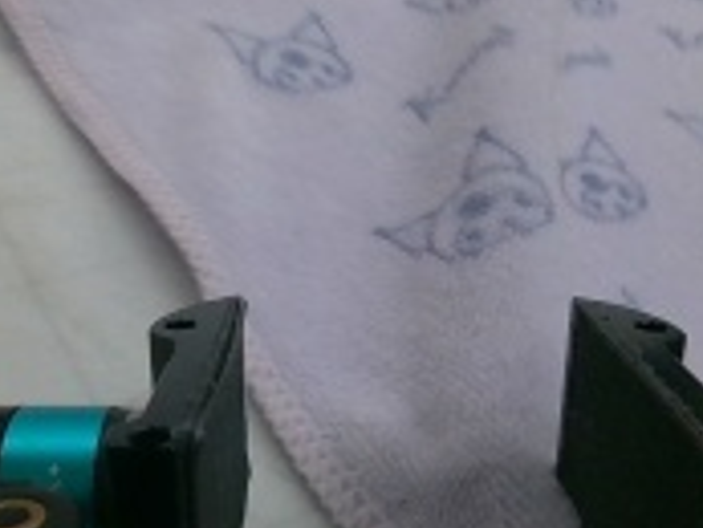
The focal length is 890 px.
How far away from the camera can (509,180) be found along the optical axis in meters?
0.17

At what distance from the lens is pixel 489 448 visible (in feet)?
0.36

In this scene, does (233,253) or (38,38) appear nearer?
(233,253)

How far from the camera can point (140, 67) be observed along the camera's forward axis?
167mm

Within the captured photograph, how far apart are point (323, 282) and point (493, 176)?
0.159ft

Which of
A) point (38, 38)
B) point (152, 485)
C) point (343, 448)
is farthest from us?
point (38, 38)

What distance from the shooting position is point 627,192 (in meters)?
0.19

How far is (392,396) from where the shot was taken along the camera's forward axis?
117 millimetres

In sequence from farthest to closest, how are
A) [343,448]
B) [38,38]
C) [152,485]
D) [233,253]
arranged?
1. [38,38]
2. [233,253]
3. [343,448]
4. [152,485]

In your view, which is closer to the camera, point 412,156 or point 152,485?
point 152,485

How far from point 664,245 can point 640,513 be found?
0.341ft

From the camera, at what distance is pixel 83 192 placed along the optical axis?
5.66 inches

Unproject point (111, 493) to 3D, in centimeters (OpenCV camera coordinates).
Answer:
(-2.1, 2.0, 7.3)

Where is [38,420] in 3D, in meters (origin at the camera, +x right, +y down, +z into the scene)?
(-0.028, 0.014, 0.077)

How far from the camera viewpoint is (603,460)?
0.303 feet

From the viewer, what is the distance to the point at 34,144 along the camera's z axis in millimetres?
148

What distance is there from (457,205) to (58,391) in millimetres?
78

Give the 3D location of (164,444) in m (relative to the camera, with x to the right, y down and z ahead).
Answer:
(-0.015, 0.014, 0.069)

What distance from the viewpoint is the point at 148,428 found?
70 millimetres

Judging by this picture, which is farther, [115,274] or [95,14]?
[95,14]

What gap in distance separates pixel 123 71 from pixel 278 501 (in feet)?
0.29

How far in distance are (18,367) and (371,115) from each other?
0.09 m

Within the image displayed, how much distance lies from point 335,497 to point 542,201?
0.261 ft
